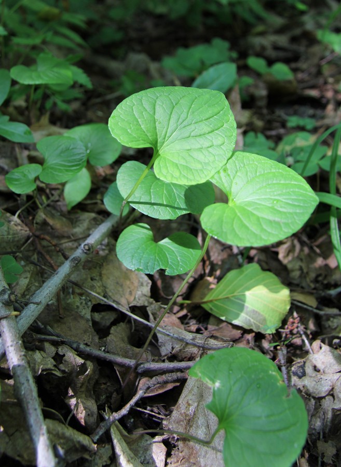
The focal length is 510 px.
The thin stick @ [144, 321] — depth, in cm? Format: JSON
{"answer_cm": 33.7}
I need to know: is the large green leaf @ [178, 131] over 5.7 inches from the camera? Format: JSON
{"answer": true}
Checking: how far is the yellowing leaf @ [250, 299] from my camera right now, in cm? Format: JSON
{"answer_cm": 36.8}
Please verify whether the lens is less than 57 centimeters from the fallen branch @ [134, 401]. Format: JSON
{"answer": true}
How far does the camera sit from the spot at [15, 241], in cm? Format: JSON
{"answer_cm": 35.8}
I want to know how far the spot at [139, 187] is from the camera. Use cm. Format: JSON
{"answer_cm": 32.6}
